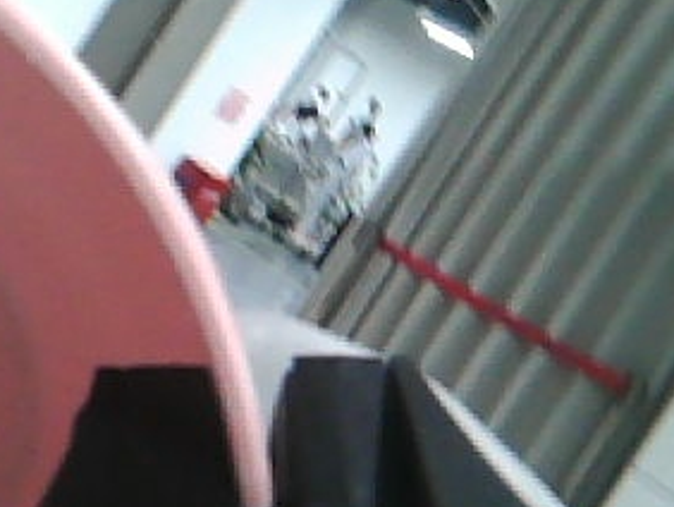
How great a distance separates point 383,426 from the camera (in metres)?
0.101

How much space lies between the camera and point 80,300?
146 millimetres

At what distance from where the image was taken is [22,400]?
6.23 inches

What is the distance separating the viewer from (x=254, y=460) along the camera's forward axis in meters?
0.092

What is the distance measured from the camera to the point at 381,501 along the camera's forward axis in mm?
93

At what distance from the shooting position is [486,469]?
0.315 ft

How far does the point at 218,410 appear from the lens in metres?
0.102

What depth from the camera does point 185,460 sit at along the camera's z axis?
9.4cm

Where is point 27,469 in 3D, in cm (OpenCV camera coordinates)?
(-4.1, 2.9, 15.8)

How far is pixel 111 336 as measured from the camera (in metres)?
0.143

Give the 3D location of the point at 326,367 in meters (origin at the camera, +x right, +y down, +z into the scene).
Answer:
(-0.001, 0.010, 0.111)

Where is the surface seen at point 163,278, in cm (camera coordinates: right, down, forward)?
(-1.9, 0.3, 12.6)
